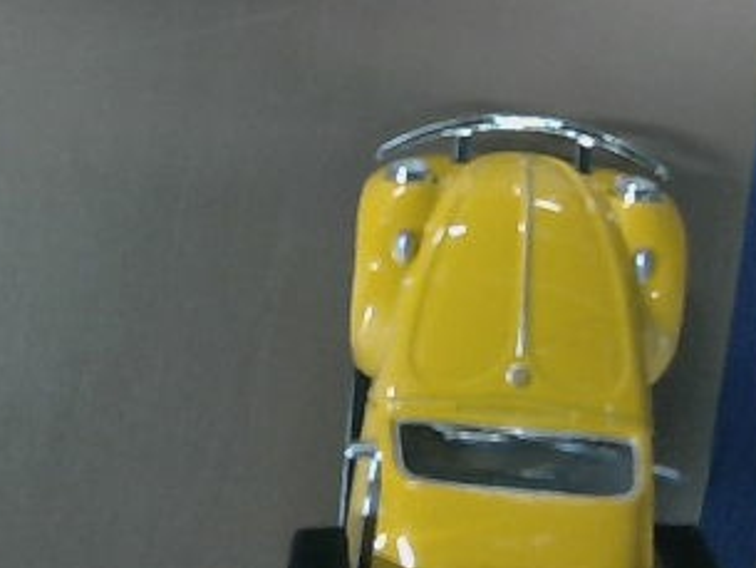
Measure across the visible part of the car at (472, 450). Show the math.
Real span ≈ 3.9 cm
Edges: (347, 446), (652, 458)
Span in the image = √((652 - 347)² + (458 - 446)²) = 305 px
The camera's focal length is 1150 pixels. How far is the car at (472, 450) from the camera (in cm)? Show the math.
Distance from the camera = focal length · real span / span in the image = 1150 · 3.9 / 305 = 14.7 cm
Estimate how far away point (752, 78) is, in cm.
19.7
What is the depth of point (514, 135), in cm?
19.5
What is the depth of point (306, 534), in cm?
15.4
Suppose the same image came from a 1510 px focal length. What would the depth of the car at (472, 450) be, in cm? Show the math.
Distance from the camera = focal length · real span / span in the image = 1510 · 3.9 / 305 = 19.3 cm
